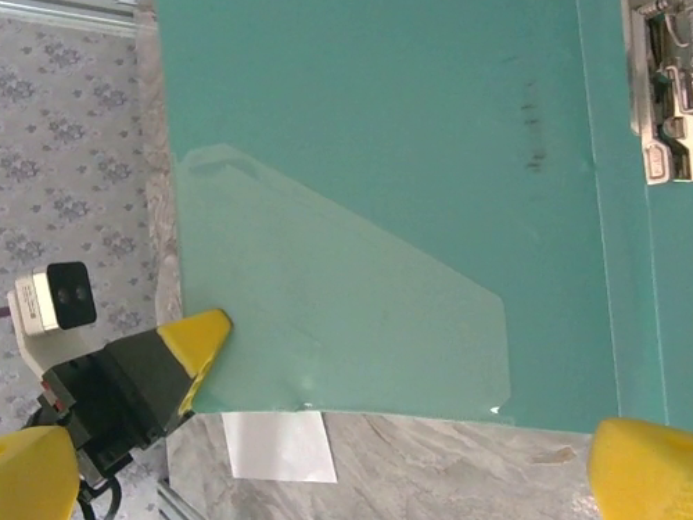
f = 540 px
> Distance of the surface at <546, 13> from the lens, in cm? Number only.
23.7
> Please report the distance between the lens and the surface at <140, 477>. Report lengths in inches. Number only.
32.3
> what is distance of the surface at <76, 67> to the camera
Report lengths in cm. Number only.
79.1
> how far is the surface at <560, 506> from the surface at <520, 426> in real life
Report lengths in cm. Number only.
4.3
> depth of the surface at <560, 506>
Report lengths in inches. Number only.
10.3
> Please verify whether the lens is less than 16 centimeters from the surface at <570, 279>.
no
